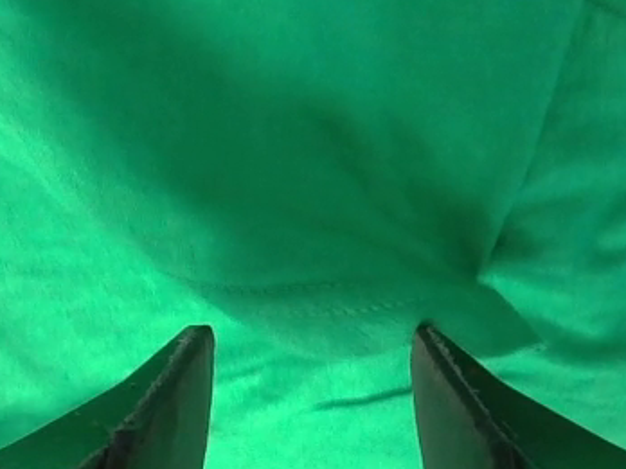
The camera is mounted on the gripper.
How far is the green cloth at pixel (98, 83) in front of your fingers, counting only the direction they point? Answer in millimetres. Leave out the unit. 30
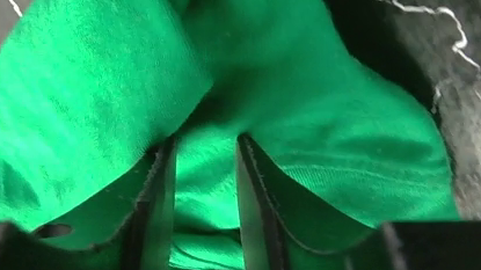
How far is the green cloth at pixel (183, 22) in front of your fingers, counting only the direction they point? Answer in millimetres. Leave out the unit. 9
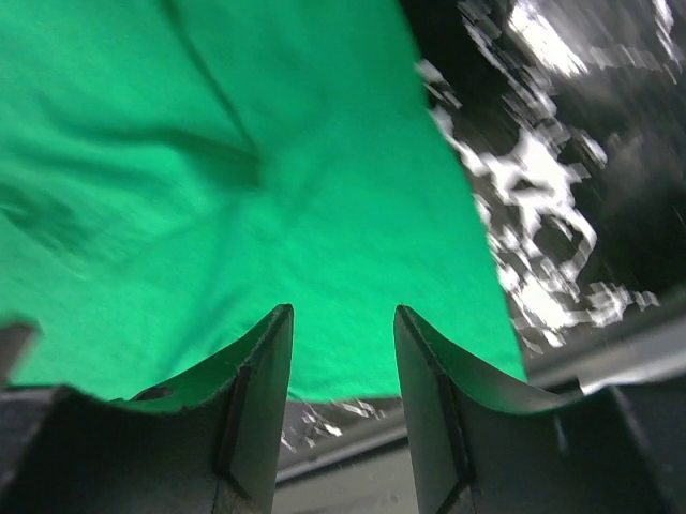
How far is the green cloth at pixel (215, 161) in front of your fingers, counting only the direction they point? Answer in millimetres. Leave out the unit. 74
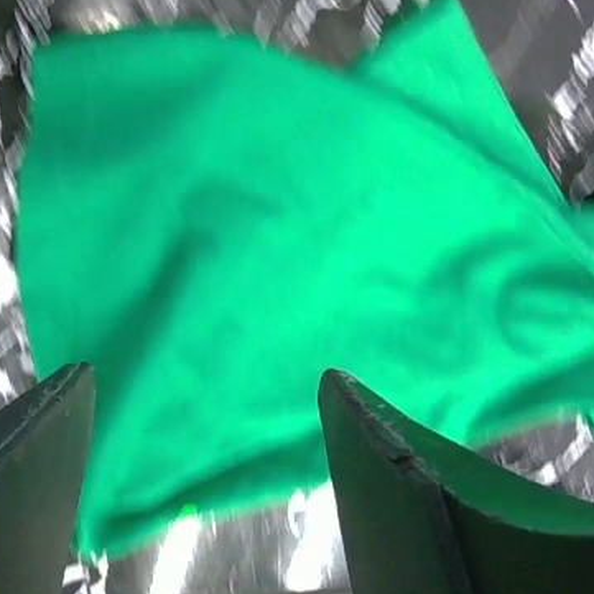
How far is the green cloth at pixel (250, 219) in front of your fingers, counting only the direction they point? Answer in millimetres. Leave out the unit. 89
